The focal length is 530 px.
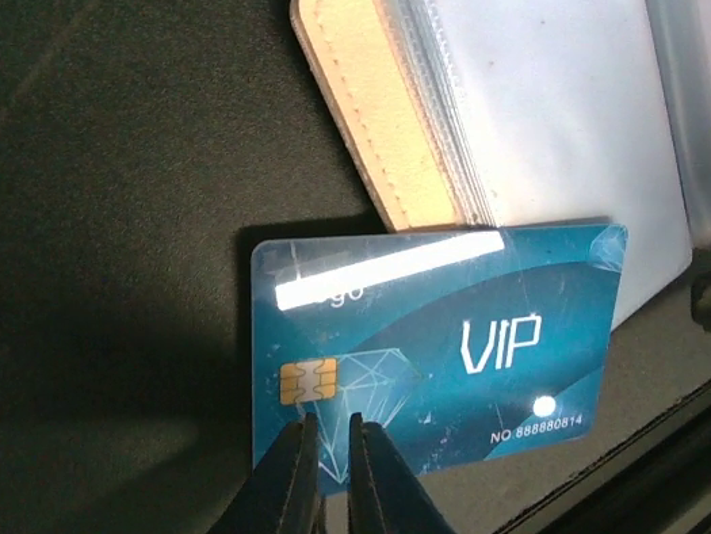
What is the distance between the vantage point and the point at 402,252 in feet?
0.318

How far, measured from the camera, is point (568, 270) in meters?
0.115

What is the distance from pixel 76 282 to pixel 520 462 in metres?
0.112

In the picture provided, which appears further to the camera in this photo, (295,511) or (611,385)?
(611,385)

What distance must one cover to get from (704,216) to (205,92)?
0.129 meters

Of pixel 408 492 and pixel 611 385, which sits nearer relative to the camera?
pixel 408 492

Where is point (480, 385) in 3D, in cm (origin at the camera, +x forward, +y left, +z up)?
(11.3, -2.6, -2.5)

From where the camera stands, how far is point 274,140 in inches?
3.46

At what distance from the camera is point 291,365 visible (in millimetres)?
94

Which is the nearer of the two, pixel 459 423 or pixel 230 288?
pixel 230 288

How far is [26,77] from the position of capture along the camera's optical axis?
0.069 meters

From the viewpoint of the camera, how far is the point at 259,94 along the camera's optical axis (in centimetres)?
8.5

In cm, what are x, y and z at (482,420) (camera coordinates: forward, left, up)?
(11.7, -2.7, -3.3)

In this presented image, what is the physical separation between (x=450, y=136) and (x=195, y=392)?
0.063 metres

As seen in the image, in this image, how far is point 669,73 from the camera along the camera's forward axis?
0.406 feet

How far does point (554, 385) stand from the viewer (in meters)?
0.123

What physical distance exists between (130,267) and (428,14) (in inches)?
2.48

